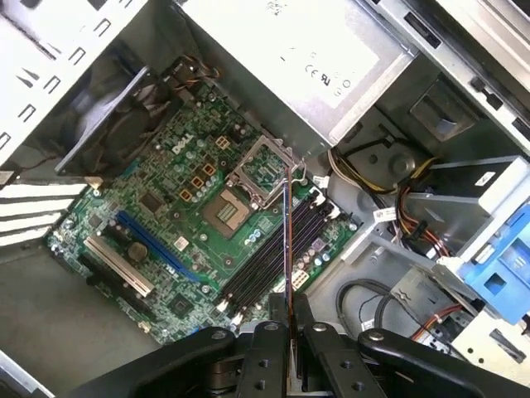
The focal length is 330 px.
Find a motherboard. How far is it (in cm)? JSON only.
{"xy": [179, 240], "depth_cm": 35.2}
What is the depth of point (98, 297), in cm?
35.3
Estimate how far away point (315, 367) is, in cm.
9.8
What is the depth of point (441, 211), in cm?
27.1
